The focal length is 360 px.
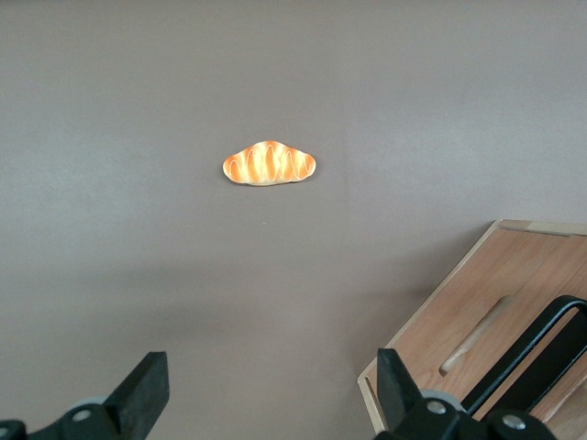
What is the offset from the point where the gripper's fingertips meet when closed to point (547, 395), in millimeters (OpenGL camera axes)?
(214, -84, -121)

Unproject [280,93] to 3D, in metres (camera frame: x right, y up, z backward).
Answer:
(-0.024, 0.197, -0.532)

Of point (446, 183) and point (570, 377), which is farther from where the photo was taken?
point (446, 183)

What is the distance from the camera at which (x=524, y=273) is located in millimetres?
409

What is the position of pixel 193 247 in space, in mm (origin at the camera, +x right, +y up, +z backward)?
(-157, -35, -542)

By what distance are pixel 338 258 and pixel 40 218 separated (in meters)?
0.458

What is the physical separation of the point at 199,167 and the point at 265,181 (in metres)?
0.106

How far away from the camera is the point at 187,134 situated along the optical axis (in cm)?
53.3

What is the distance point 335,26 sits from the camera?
0.529 m

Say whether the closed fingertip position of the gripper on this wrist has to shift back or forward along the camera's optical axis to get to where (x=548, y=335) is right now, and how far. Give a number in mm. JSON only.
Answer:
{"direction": "forward", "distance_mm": 156}

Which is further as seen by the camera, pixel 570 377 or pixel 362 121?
pixel 362 121

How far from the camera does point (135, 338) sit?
54.9 centimetres

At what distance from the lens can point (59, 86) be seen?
1.729 feet

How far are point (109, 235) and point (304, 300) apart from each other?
31.4cm

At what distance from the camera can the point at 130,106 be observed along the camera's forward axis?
0.530 m

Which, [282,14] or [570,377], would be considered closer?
[570,377]

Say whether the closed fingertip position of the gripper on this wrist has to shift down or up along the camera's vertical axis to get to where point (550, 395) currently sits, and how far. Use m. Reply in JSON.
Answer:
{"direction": "down", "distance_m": 0.084}

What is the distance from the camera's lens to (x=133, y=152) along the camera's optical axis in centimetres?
53.3

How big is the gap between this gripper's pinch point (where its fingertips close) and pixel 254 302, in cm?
39.4

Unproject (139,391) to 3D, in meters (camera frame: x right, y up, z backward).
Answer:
(-0.053, -0.057, -0.120)

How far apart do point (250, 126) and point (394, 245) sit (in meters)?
0.284

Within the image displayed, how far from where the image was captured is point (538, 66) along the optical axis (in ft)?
1.763

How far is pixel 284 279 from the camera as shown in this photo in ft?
1.794

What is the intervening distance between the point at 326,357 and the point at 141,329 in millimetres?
291

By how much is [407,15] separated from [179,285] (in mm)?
536
